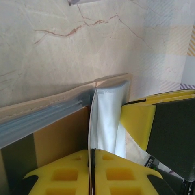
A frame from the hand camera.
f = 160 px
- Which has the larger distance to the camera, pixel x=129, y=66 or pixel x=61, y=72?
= pixel x=129, y=66
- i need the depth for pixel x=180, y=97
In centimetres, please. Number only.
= 12.1
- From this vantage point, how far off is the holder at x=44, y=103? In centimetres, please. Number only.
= 7.7
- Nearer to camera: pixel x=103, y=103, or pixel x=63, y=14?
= pixel x=63, y=14
